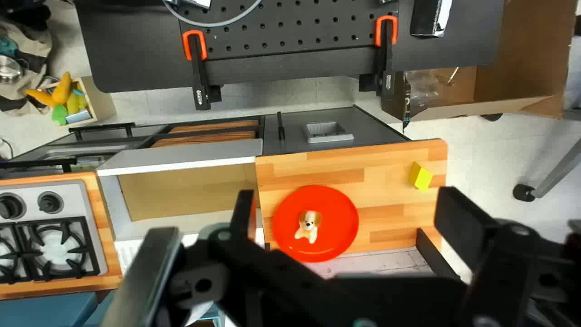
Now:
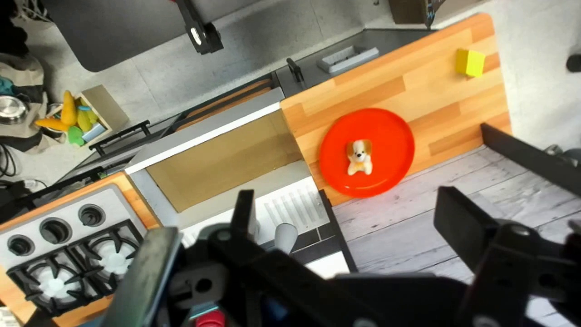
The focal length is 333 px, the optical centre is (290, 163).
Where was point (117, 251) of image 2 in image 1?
[61, 242]
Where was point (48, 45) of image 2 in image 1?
[64, 23]
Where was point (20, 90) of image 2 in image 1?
[22, 56]
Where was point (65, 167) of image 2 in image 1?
[37, 137]
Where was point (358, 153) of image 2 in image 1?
[308, 223]
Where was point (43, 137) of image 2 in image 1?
[27, 103]
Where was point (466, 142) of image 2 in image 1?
[401, 239]
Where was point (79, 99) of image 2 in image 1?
[76, 82]
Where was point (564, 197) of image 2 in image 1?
hidden
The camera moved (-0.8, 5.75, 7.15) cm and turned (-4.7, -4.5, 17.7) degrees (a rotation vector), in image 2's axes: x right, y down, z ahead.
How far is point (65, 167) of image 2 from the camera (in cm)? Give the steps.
In image 1: (37, 137)
Lens distortion: small
With the camera's turn undone = (37, 137) rotated by (4.7, 4.5, -17.7) degrees = (75, 182)
Parallax in y = 182 − 167 = 15 px
Pixels from centre = 182 − 163 = 19 px
Depth = (focal length × move down − pixels from centre × move ahead) / parallax = (333 × 5.75 − 19 × 7.15) / 15 = (1914.75 − 135.85) / 15 = 1778.9 / 15 = 118.6 cm
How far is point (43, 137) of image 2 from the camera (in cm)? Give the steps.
In image 1: (27, 103)
Lens distortion: small
With the camera's turn undone = (27, 103) rotated by (4.7, 4.5, -17.7) degrees = (56, 155)
Parallax in y = 155 − 137 = 18 px
Pixels from centre = 155 − 163 = -8 px
Depth = (focal length × move down − pixels from centre × move ahead) / parallax = (333 × 5.75 − (-8) × 7.15) / 18 = (1914.75 − (-57.2)) / 18 = 1971.95 / 18 = 109.6 cm
